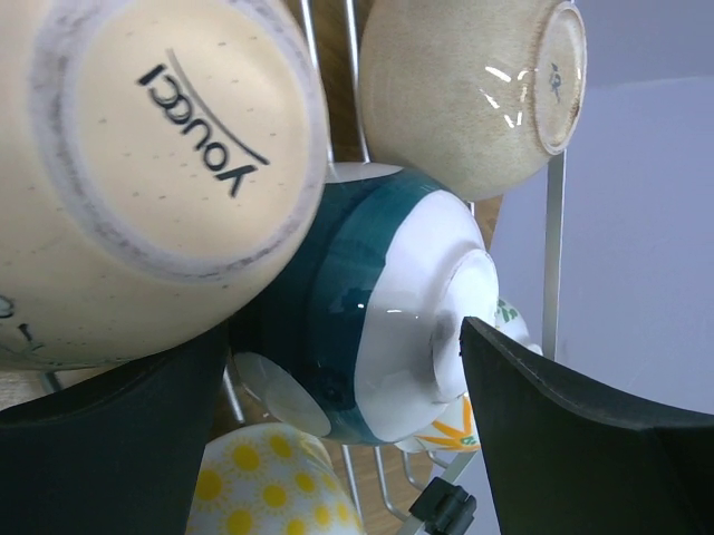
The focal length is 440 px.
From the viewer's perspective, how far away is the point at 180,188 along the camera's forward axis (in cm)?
6.9

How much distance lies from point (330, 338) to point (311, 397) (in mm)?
22

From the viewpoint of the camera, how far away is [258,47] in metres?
0.075

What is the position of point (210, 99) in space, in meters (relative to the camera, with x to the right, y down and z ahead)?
(-0.024, -0.027, 0.069)

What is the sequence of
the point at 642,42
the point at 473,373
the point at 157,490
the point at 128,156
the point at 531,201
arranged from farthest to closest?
the point at 531,201 > the point at 642,42 > the point at 473,373 > the point at 157,490 > the point at 128,156

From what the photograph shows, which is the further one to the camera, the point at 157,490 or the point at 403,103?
the point at 403,103

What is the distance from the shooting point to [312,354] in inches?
5.15

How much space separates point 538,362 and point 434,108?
0.375 ft

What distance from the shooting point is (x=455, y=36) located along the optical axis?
16.5cm

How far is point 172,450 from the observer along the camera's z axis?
109mm

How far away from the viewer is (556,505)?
0.248ft

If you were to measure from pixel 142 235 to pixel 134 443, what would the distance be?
0.051 meters

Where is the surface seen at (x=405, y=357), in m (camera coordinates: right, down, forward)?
(0.014, 0.027, 0.133)

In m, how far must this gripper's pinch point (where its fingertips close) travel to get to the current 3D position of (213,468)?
0.066

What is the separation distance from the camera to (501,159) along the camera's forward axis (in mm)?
186

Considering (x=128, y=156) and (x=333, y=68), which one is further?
(x=333, y=68)

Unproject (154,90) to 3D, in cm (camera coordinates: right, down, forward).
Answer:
(-3.0, -2.6, 6.3)

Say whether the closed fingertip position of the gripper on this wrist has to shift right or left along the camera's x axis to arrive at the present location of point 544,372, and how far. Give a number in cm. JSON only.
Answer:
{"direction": "right", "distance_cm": 4.5}

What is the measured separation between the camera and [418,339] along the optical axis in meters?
0.134

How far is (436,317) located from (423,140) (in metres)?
0.083

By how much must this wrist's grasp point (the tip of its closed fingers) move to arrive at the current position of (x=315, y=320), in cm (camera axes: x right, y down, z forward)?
(-0.7, -0.5, -2.0)

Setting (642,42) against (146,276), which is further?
(642,42)

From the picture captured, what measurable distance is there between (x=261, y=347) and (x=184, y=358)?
27 mm

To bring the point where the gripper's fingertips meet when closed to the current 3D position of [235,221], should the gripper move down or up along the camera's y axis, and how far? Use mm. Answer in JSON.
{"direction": "up", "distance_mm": 28}

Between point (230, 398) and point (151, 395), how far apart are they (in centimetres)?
6.9

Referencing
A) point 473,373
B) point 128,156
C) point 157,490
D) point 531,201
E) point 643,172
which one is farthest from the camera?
point 531,201

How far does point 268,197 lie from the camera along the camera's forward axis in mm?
81
